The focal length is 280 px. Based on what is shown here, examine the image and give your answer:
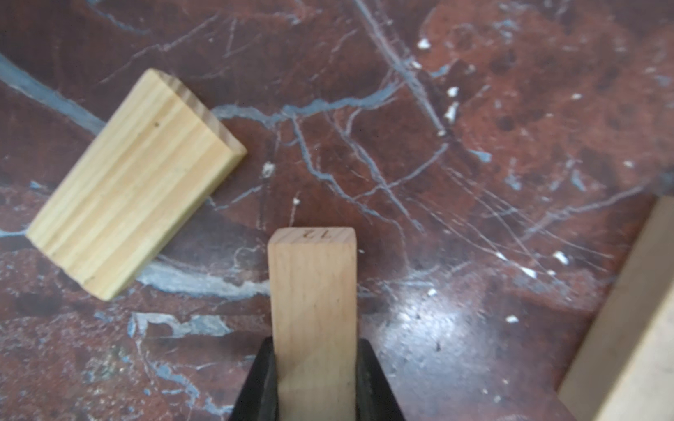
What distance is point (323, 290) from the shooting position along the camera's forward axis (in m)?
0.080

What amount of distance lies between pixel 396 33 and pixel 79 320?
0.466ft

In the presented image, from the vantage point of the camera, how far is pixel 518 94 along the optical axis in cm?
8.5

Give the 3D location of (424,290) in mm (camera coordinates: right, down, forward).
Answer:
(30, 26, 99)

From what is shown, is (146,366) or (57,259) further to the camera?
(146,366)

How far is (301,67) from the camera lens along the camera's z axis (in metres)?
0.081

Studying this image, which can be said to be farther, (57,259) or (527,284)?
(527,284)

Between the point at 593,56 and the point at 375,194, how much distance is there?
0.074 metres

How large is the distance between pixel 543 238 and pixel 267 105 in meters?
0.099

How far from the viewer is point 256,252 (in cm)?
9.4

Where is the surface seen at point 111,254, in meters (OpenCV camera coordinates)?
(-0.067, 0.012, 0.079)

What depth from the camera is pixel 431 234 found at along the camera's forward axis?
0.095 meters

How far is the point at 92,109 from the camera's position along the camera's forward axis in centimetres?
8.2

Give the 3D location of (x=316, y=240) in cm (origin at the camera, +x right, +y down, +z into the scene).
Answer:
(-0.6, 0.8, 7.9)

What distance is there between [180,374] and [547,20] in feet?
0.539

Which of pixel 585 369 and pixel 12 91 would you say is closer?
pixel 12 91

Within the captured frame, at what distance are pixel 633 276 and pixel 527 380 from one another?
0.049 meters

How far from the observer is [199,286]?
0.316ft

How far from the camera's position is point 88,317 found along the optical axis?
0.098 m

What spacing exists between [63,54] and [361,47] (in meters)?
0.090

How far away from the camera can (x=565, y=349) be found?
106mm
